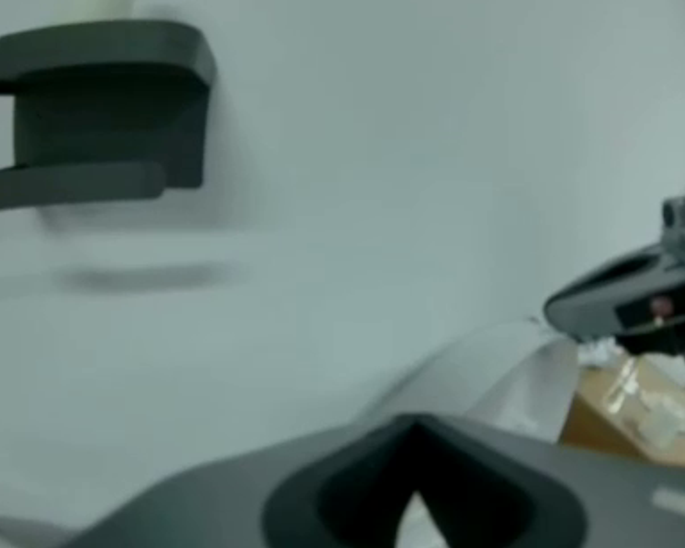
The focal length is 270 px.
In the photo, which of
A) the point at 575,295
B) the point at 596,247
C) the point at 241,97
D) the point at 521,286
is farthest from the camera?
the point at 596,247

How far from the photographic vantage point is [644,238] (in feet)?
2.262

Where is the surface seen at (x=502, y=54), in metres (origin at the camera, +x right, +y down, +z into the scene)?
(0.164, -0.258, 0.221)

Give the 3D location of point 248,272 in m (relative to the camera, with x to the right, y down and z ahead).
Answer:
(-0.089, -0.002, 0.259)

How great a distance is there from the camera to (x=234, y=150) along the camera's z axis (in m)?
0.210

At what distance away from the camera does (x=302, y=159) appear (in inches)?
9.03

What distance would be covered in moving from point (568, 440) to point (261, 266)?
2.648ft

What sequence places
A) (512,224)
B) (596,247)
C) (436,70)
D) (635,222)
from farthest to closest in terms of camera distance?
(635,222) → (596,247) → (512,224) → (436,70)

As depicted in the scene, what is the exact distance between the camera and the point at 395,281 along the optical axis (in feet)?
1.063

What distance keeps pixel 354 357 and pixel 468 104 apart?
34.4cm

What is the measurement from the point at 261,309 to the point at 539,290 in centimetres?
53.8

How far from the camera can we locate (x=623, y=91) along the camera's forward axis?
0.962 ft

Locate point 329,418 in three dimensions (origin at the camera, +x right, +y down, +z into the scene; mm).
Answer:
(-29, 228, 401)

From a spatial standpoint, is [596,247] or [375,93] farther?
[596,247]

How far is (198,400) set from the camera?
0.990 ft

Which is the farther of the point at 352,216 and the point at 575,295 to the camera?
the point at 352,216

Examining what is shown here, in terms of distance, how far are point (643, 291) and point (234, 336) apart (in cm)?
34.7

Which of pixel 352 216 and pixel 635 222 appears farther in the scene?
pixel 635 222

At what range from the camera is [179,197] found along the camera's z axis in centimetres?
21.2

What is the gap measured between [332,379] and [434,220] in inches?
9.92

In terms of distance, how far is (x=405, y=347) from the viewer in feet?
1.273

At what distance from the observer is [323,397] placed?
1.225 feet

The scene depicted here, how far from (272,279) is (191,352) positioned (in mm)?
118
